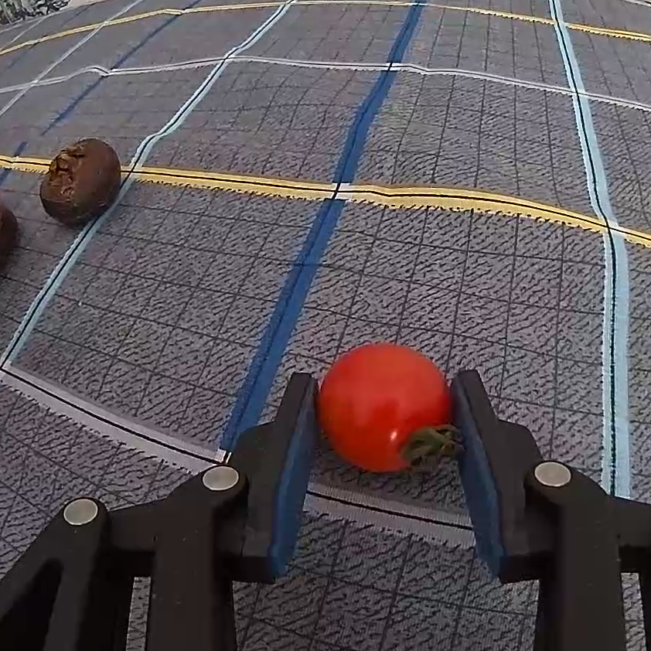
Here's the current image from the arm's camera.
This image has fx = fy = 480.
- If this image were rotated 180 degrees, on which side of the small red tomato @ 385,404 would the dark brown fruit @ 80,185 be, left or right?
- Right
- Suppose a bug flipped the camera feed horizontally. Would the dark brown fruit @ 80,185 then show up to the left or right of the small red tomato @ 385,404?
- Right
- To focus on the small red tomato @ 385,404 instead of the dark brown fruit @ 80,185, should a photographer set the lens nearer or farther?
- Nearer
